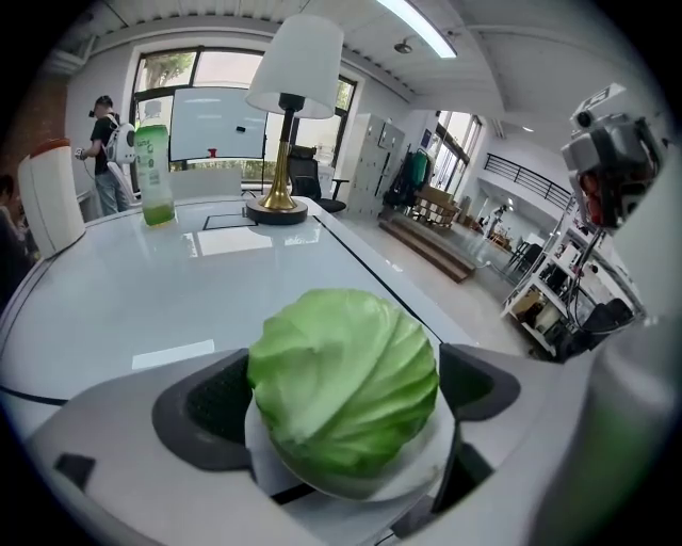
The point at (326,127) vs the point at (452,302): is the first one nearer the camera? no
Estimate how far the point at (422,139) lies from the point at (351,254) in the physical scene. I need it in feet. 14
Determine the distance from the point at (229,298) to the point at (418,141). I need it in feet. 14
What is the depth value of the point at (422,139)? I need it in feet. 9
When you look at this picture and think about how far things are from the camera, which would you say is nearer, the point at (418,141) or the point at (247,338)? point at (247,338)
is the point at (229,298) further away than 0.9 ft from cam no
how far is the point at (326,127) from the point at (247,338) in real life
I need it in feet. 11
